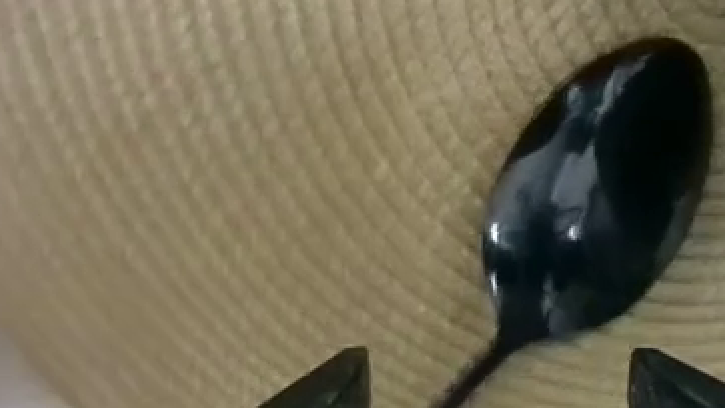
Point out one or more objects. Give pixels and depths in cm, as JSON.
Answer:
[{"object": "black spoon", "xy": [600, 187], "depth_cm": 13.2}]

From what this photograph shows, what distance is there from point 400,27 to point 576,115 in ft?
0.135

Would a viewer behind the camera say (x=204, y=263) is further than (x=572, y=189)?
Yes

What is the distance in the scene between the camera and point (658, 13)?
13.5 cm

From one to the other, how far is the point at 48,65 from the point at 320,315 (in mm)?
78

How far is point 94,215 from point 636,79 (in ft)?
0.397

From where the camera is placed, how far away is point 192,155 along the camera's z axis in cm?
14.7

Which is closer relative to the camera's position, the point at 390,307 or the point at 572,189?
the point at 572,189

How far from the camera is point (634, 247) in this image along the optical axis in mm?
135

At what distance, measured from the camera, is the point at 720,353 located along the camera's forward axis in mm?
152

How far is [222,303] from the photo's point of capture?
156 millimetres

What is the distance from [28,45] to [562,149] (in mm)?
111

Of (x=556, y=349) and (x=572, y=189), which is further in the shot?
(x=556, y=349)

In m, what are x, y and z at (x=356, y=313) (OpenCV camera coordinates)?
(-0.001, 0.026, 0.155)

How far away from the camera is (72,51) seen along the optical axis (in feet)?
0.470

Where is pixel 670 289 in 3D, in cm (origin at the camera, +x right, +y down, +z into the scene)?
(7.5, 2.0, 14.9)

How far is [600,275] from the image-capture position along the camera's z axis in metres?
0.136

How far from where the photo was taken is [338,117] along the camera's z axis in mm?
144
